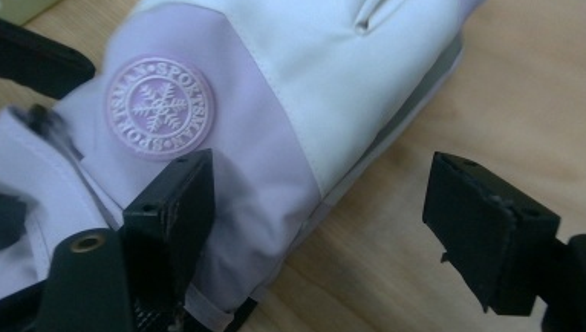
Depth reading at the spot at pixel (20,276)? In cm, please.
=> 9.0
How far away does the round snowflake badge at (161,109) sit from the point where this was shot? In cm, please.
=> 10.7
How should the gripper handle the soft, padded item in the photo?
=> Grasp it gently but securely.
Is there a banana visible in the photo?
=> No, there is not.
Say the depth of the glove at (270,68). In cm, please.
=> 11.1
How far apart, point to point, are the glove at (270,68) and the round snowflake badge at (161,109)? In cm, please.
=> 3.8
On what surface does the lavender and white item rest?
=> The lavender and white item rests on a light wooden surface.
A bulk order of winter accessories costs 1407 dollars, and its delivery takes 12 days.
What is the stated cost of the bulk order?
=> 1407 dollars
